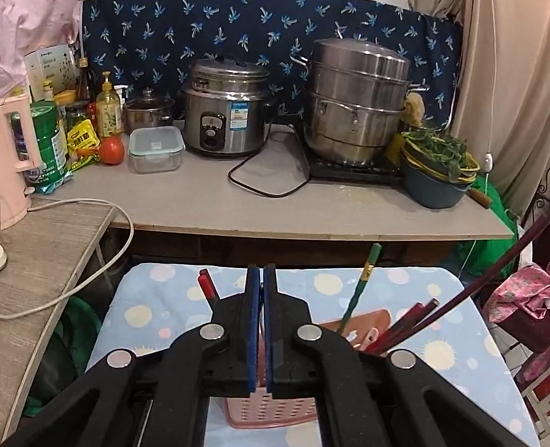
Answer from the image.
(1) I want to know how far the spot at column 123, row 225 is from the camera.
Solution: Around 0.551 meters.
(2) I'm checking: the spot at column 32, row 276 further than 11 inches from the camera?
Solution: Yes.
